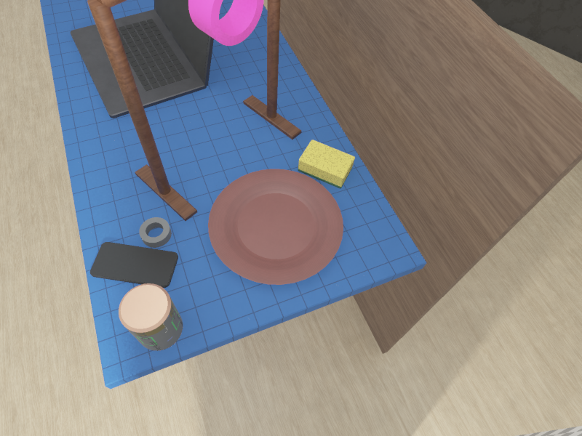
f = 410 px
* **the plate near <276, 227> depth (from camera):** 79.8 centimeters.
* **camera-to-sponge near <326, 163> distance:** 84.5 centimeters.
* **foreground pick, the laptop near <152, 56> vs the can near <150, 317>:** The can.
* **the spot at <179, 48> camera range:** 105.4 centimeters.
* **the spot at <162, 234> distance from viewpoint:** 76.0 centimeters.
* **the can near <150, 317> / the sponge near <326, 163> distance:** 45.3 centimeters.
